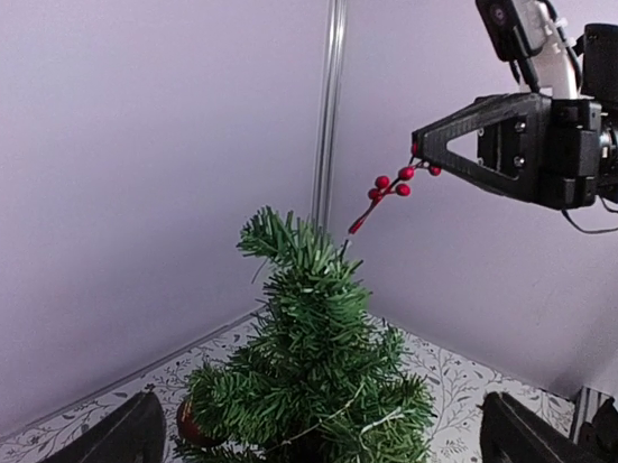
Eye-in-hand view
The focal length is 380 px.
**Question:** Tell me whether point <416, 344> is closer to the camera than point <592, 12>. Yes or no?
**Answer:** No

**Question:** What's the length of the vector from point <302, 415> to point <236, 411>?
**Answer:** 4.5 cm

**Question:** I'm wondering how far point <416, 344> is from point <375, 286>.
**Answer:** 19.1 cm

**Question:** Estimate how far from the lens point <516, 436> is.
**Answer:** 7.1 cm

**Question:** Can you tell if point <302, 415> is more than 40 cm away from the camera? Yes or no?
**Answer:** No

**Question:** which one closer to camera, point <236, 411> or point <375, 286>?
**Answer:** Point <236, 411>

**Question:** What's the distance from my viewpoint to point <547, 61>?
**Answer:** 19.6 cm

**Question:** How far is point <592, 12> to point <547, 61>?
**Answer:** 50.2 cm

